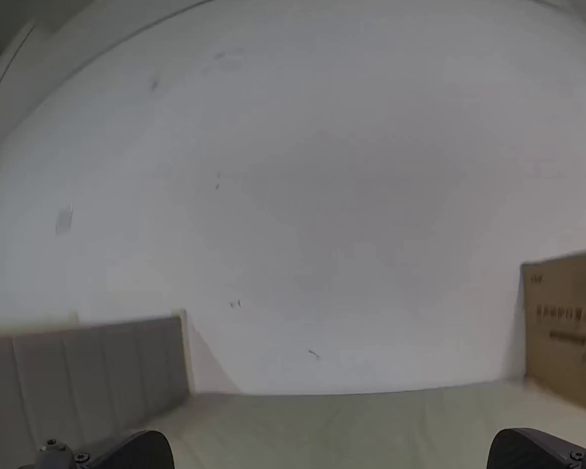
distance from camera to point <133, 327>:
91.7 cm.
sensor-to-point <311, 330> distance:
109.7 cm.
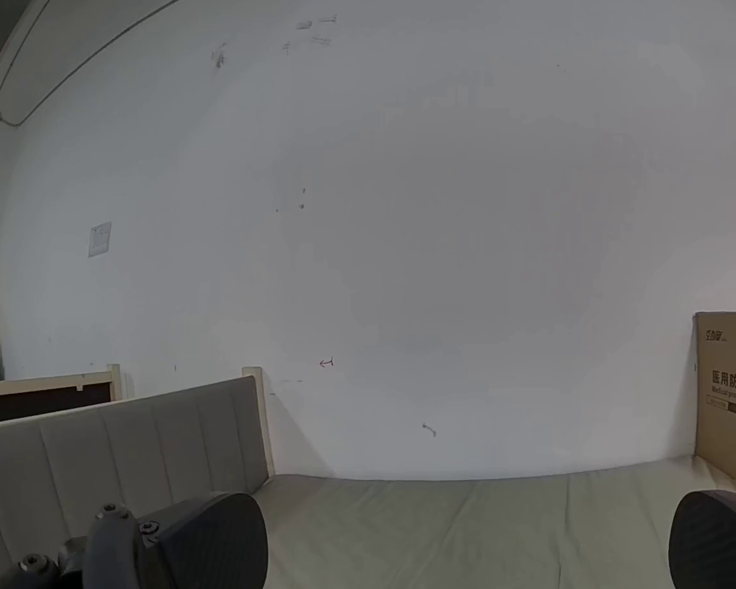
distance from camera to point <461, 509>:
83.0 cm.
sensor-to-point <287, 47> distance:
142.5 cm.
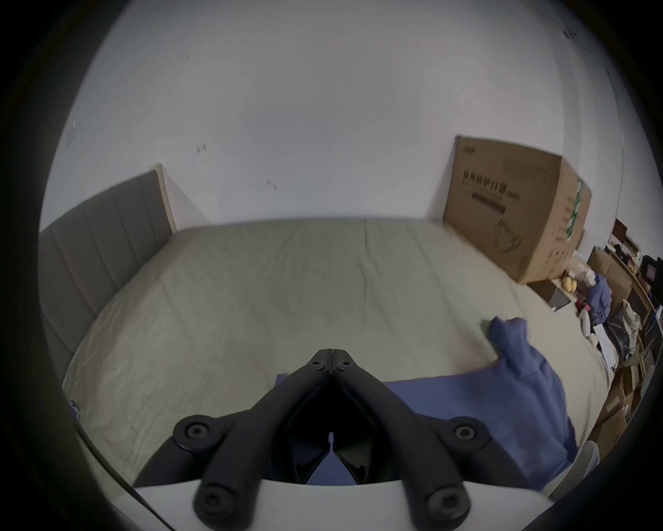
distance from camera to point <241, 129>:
65.2 cm.
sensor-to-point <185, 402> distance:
21.7 cm.
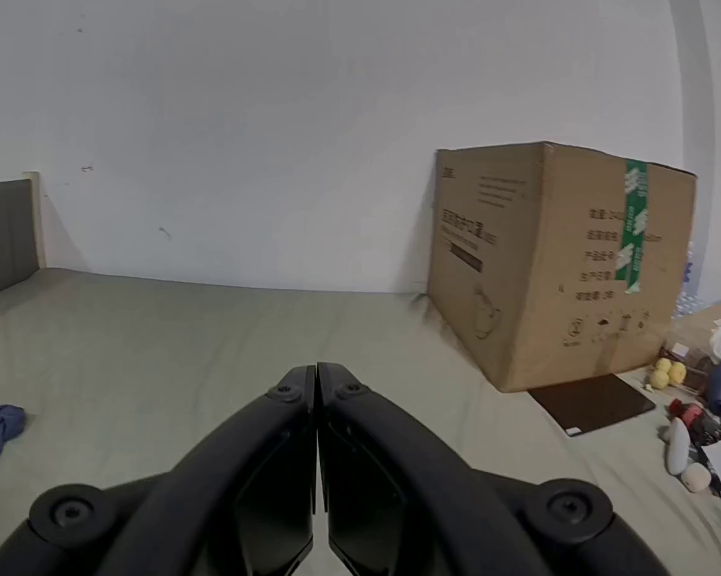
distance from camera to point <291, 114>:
99.6 cm.
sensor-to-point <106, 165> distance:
95.9 cm.
